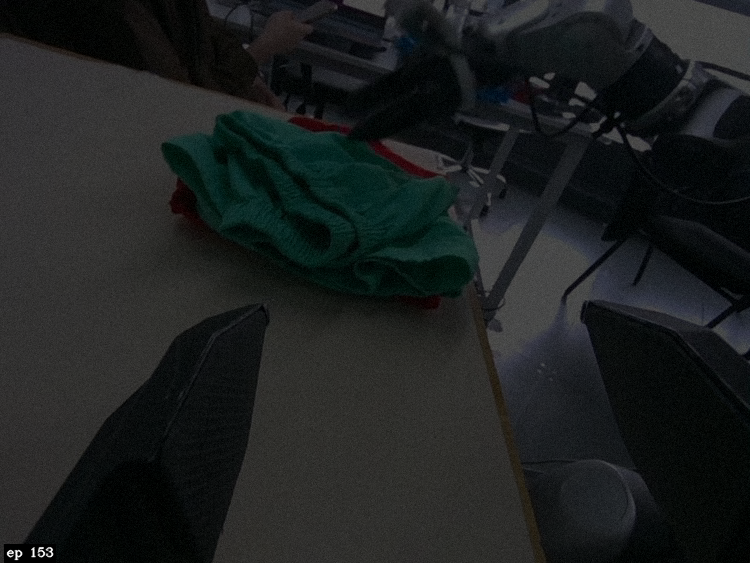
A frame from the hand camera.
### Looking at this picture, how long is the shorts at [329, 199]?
223 millimeters.

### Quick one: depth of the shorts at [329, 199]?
Depth: 307 millimeters.

